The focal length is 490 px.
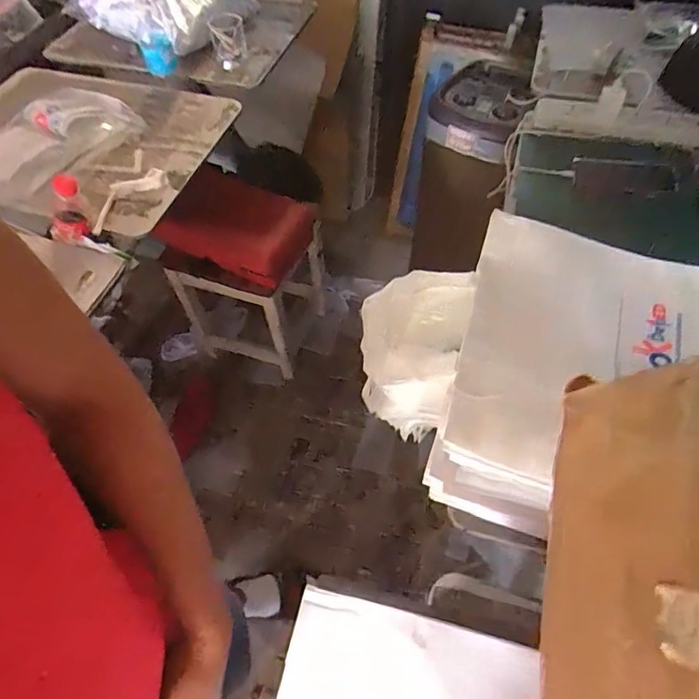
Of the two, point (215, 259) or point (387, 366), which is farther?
point (215, 259)

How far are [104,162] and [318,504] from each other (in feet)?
3.23

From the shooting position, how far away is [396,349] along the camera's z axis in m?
0.62

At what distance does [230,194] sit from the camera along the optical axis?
1.34 metres

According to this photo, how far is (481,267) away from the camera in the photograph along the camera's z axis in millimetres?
620

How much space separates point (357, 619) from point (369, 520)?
0.95m

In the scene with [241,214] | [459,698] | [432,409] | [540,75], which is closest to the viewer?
[459,698]

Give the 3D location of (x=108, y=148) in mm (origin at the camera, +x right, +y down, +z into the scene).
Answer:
(-457, -382, 934)

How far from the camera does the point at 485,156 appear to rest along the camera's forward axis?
1.14m

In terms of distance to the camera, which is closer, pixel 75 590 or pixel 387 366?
pixel 75 590

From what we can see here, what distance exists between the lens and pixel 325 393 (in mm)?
1541

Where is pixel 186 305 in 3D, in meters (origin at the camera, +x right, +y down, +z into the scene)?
(-0.444, -0.120, 1.343)

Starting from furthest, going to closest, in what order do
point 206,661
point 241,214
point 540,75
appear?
point 241,214 > point 540,75 > point 206,661

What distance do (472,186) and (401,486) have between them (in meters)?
0.86

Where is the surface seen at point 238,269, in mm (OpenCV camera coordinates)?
(-256, -183, 1133)

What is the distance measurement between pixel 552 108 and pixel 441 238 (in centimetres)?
80.5

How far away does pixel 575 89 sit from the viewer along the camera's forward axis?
1041 mm

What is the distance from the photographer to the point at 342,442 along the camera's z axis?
1473mm

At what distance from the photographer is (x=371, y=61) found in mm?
1477

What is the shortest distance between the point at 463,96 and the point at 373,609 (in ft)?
3.49

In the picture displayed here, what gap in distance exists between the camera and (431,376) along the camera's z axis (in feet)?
1.74

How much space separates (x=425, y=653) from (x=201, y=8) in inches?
48.45

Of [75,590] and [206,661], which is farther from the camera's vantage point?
[206,661]
